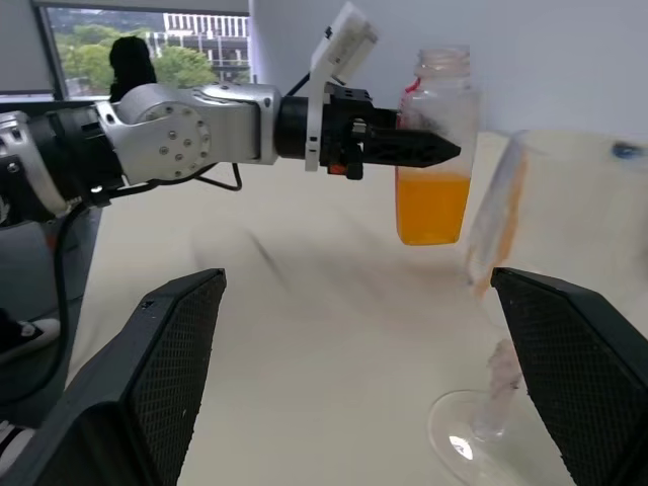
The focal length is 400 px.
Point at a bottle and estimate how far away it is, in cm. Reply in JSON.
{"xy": [439, 103], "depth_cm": 29.2}
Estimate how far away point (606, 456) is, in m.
0.063
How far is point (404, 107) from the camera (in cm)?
30.2
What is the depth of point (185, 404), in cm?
7.5
